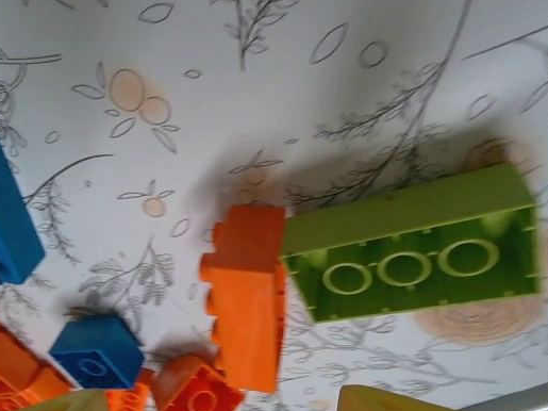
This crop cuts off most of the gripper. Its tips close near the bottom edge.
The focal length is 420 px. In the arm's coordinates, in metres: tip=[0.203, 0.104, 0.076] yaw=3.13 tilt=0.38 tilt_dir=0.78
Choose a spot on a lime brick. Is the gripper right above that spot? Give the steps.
Lime brick: at (407, 256)
Where the gripper would land: (255, 289)
Offset right in the image ~ 0.042 m
Offset up in the image ~ 0.005 m
Image right, in the arm's axes = (cos(yaw), sin(yaw)) = (cos(3.13), sin(3.13)) = (-1.000, 0.012)
Image up, in the arm's axes = (-sin(yaw), cos(yaw)) = (-0.012, -1.000)
Move = offset right * image right + offset up * image up = 0.042 * (-1.000, 0.012) + 0.005 * (-0.012, -1.000) = (-0.042, -0.004) m
Goal = tip + move = (0.203, 0.104) + (-0.042, -0.004) = (0.161, 0.100) m
Distance to move = sqrt((-0.042)**2 + (-0.004)**2) = 0.042 m
Lined up (within 0.02 m)? 0.042 >= 0.02, so no
